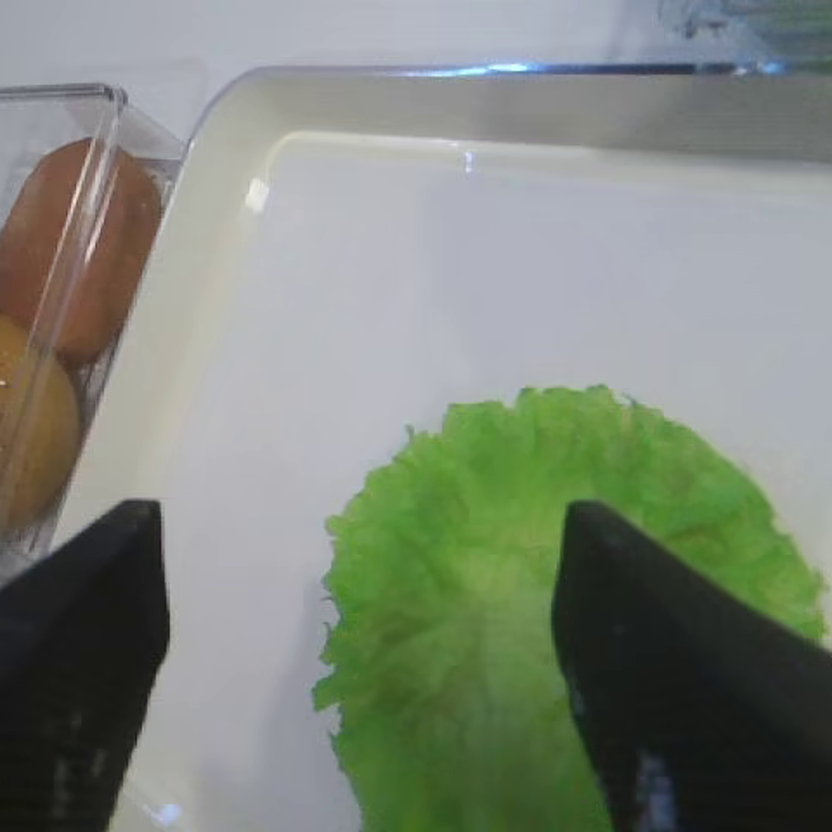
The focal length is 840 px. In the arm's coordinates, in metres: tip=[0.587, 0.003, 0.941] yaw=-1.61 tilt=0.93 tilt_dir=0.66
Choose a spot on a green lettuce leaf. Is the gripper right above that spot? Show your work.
Green lettuce leaf: at (456, 737)
Going straight down, the gripper lands at: (636, 593)
Gap right in the image ≈ -0.034 m
Gap up in the image ≈ -0.031 m
Image right, in the arm's axes = (cos(yaw), sin(yaw)) = (cos(-1.61), sin(-1.61)) = (-0.039, -0.999)
Image up, in the arm's axes = (-sin(yaw), cos(yaw)) = (0.999, -0.039)
Move = gap right × image right + gap up × image up = -0.034 × (-0.039, -0.999) + (-0.031) × (0.999, -0.039) = (-0.030, 0.035) m
Goal = tip + move = (0.587, 0.003) + (-0.030, 0.035) = (0.557, 0.038) m
Distance to move = √((-0.030)² + 0.035²) = 0.046 m
Lined up (within 0.02 m)? 0.046 ≥ 0.02, so no
